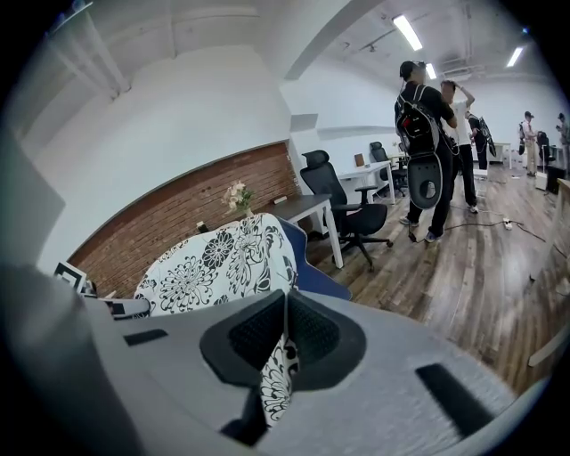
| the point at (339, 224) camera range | 43 inches |
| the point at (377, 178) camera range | 101 inches |
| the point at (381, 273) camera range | 39 inches |
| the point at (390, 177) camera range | 74 inches |
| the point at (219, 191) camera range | 54 inches |
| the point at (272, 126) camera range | 53 inches |
